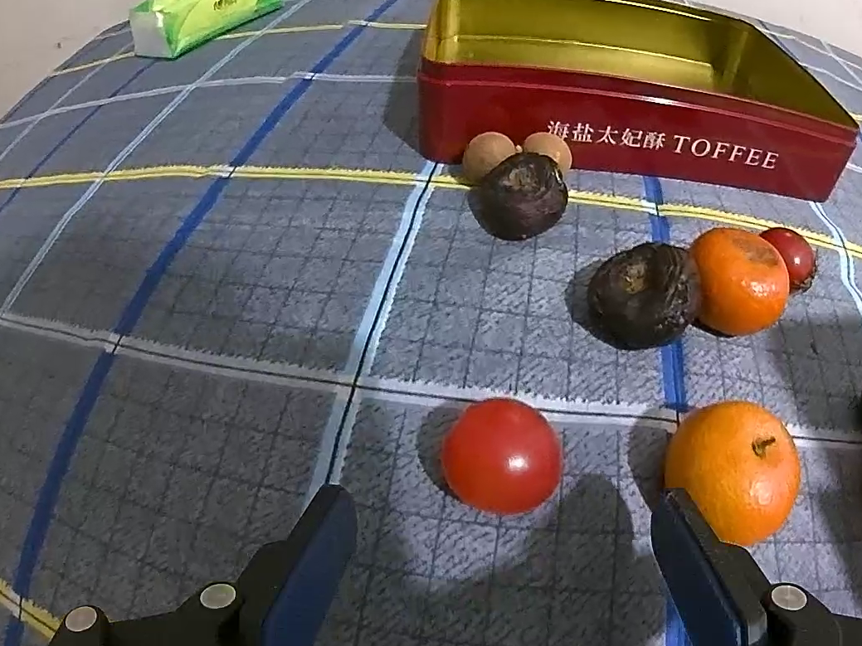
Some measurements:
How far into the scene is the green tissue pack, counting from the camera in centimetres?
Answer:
31.2
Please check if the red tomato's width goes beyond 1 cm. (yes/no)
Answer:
yes
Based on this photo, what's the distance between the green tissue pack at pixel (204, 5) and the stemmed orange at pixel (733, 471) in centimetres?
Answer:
50.5
